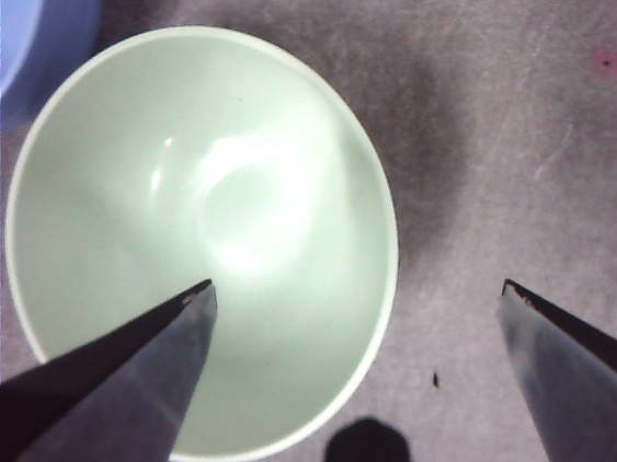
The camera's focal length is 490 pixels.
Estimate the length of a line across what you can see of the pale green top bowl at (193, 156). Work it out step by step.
Real size ≈ 13.8 cm
Edges: (40, 114), (372, 358)
Apparent size = √((372 − 40)² + (358 − 114)²) = 412 px
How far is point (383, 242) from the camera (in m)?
0.149
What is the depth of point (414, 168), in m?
0.193
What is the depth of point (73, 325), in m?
0.181
